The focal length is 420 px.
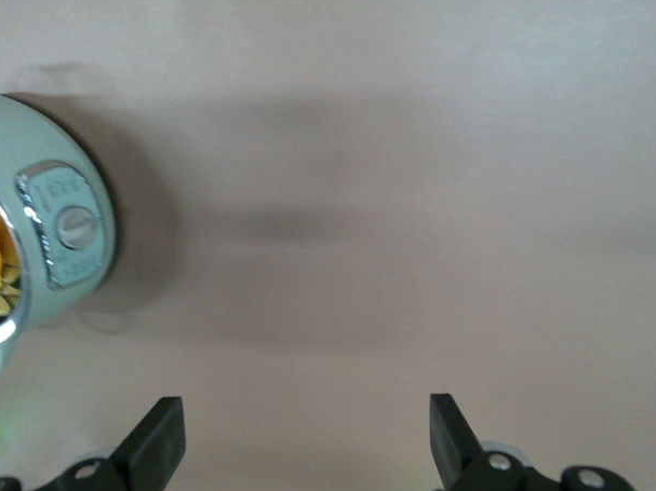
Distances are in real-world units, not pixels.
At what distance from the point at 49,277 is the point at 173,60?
0.235 m

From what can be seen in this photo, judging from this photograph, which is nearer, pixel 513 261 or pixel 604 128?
pixel 604 128

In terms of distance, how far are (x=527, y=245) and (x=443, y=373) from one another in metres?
0.176

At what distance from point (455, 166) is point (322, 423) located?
0.363 meters

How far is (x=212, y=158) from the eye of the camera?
1.424ft

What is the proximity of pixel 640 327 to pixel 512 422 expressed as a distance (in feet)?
0.572

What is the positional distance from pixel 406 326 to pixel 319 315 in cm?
9.9

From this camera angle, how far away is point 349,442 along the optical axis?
54.3 cm

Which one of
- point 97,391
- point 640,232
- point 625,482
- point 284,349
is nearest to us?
point 625,482

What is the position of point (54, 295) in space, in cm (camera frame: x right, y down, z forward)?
(-26.4, 4.8, 40.6)

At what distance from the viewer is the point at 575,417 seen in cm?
46.1

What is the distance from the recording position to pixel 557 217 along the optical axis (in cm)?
38.6

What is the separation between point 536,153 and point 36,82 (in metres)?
0.506

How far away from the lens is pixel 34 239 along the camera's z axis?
0.364 meters

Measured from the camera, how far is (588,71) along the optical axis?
339mm

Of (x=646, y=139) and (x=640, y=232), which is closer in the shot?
(x=646, y=139)

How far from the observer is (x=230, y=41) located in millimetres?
387

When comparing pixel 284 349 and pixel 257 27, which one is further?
pixel 284 349

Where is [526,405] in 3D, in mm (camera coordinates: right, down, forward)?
(227, 183, 468)

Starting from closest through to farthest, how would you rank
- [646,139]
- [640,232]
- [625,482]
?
[625,482] → [646,139] → [640,232]

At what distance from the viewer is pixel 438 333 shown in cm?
45.7

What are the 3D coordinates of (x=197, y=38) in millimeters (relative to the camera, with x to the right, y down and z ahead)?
(-122, -194, 392)

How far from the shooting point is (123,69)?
0.418m
